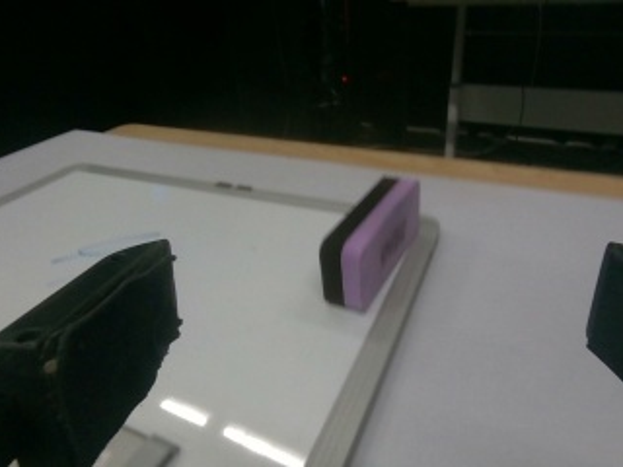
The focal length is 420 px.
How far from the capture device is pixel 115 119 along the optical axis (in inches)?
50.19

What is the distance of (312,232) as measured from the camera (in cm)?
36.1

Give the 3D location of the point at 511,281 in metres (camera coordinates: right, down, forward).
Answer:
(0.144, 0.035, 0.297)

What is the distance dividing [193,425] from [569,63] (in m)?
1.78

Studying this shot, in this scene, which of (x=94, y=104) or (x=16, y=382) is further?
(x=94, y=104)

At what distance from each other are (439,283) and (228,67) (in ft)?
5.21

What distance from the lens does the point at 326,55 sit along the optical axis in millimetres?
2034

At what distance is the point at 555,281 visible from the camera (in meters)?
0.29

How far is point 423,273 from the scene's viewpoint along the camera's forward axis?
0.30m

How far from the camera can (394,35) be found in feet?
6.15

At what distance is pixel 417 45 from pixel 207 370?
75.27 inches

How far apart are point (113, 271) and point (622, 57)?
1844 millimetres

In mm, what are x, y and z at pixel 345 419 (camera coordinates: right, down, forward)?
(17, 93, 210)

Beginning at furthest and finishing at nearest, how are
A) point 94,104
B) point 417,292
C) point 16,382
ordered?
1. point 94,104
2. point 417,292
3. point 16,382

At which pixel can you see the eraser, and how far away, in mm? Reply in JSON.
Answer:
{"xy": [372, 242], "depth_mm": 258}

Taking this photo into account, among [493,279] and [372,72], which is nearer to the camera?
[493,279]

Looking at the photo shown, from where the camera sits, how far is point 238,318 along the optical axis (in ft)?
0.93

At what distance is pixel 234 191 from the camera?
432mm
